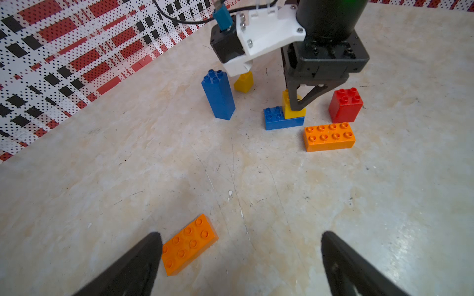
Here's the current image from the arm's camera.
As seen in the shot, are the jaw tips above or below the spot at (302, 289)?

In the shot, the jaw tips are above the spot at (302, 289).

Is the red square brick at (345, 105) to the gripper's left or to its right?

Right, no doubt.

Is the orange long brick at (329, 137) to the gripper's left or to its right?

Right, no doubt.

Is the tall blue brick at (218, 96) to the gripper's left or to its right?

Left, no doubt.

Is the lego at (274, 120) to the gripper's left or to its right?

Right, no doubt.

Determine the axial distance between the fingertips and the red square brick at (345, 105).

Approximately 17.9 centimeters.

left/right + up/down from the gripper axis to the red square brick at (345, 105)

The gripper should go 15.5 centimeters to the right and 2.8 centimeters up.

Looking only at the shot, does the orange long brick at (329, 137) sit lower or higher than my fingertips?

In the shot, the orange long brick at (329, 137) appears higher than the fingertips.

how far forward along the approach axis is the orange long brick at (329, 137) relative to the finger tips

15.5 centimeters more.

